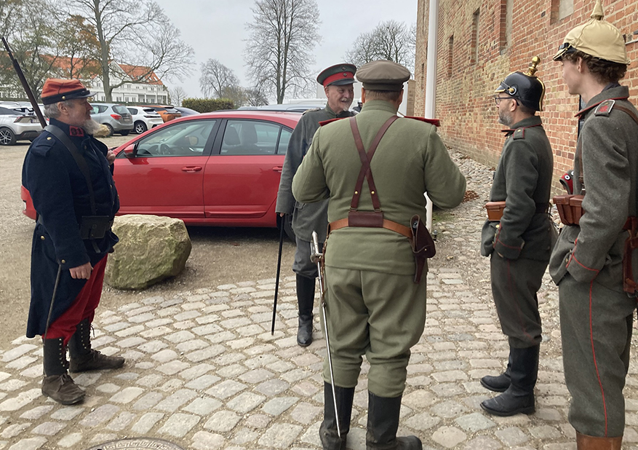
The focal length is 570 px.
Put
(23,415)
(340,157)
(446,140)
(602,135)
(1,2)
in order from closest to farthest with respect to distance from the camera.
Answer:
(602,135)
(340,157)
(23,415)
(446,140)
(1,2)

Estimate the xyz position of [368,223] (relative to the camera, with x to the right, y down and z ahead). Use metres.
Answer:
(0.22, 0.00, 2.52)

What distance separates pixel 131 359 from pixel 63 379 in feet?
1.96

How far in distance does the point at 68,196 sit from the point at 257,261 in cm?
327

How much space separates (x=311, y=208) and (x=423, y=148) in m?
1.70

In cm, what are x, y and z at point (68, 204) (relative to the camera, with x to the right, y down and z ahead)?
(-144, -12, 332)

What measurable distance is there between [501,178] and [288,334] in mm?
2147

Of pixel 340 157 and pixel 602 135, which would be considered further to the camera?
pixel 340 157

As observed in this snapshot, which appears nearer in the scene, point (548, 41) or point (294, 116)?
point (294, 116)

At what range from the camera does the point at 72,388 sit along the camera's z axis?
344 centimetres

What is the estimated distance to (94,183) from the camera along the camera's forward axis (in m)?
3.54

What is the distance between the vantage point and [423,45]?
86.6 feet

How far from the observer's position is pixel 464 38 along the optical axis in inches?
601

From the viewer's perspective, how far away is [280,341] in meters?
4.26

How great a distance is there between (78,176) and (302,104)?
13.3 metres

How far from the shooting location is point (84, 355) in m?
3.79

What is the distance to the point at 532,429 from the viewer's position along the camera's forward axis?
2943mm

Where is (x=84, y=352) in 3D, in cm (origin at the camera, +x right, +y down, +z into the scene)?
(-154, 83, 378)

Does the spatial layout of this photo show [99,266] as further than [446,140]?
No

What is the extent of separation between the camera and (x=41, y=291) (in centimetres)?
346

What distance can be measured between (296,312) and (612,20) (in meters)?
4.92

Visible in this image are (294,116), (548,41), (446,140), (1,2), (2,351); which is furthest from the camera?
(1,2)

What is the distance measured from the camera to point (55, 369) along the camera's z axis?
11.4 ft
